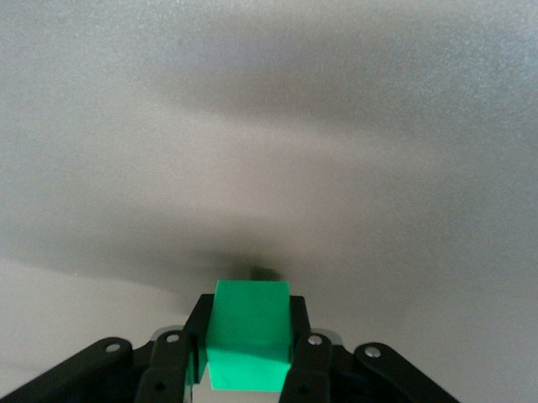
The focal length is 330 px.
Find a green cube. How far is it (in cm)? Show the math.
Location: (250, 334)
Edge pixels: (205, 334), (293, 337)
Span in the image = √((293 − 205)² + (337 − 334)²) = 88 px
Actual span ≈ 3.4 cm
Depth = focal length × actual span / span in the image = 330 × 3.4 / 88 = 12.8 cm
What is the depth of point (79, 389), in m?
0.092
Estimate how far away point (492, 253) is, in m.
0.145
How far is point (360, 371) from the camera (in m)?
0.106
